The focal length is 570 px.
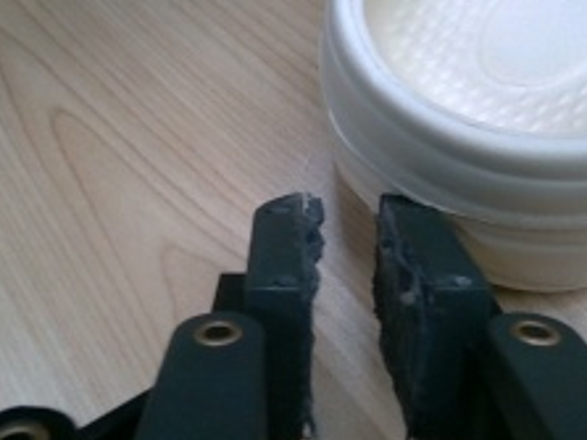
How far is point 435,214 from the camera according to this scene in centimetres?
9.5

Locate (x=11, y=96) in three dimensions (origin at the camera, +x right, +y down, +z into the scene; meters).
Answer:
(-0.083, -0.037, 0.169)

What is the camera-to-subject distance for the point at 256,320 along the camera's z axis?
0.075m

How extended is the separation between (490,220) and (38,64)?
0.470 feet

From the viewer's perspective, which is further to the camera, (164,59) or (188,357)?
(164,59)

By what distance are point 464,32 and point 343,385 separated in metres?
0.076

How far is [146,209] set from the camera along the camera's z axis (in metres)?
0.144

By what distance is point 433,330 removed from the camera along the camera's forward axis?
0.076m

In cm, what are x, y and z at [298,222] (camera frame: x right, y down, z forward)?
(0.1, 0.0, 9.1)

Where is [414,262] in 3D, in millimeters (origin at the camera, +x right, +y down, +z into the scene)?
(17, 6, 82)

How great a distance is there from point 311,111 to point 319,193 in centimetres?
2.5

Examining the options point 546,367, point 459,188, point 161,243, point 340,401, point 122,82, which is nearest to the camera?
point 546,367

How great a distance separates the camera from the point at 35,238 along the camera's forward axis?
145mm

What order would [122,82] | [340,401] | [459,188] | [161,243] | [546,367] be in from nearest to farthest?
[546,367] → [459,188] → [340,401] → [161,243] → [122,82]

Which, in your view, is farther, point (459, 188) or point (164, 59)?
point (164, 59)

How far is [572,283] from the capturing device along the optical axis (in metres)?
0.109

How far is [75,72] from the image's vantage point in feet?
0.555

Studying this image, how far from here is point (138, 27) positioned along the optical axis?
0.174 metres

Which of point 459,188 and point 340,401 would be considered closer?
point 459,188

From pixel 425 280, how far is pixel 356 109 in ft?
0.114

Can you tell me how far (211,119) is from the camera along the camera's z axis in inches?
6.06

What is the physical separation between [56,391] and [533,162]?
0.353 feet
